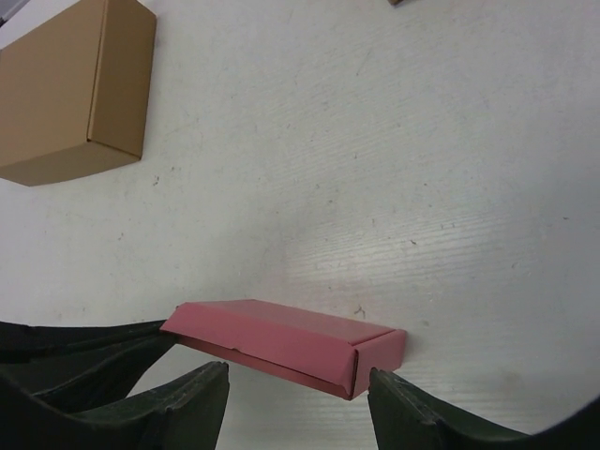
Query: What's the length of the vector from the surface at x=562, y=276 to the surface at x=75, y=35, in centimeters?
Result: 49.4
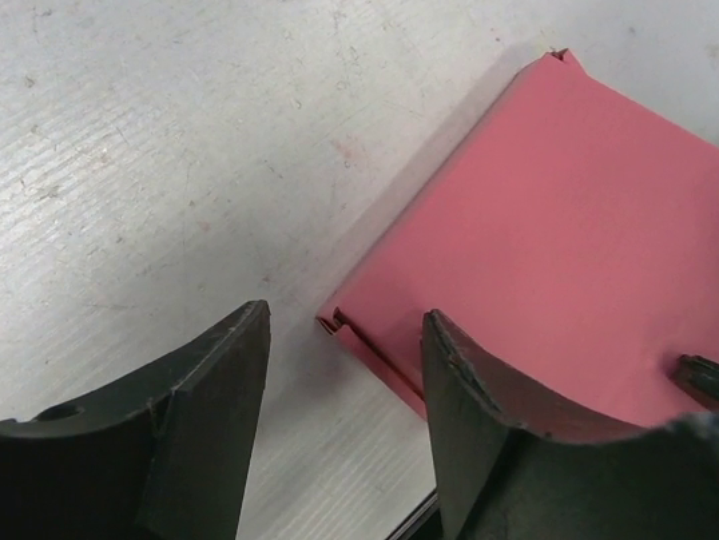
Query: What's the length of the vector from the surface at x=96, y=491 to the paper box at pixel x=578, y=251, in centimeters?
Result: 15.9
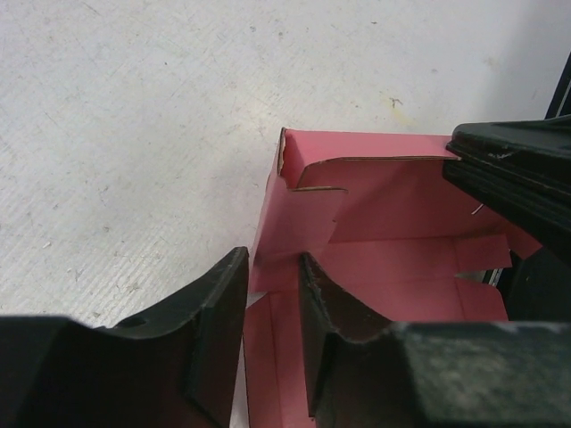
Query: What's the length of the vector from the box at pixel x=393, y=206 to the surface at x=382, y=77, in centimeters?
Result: 11.5
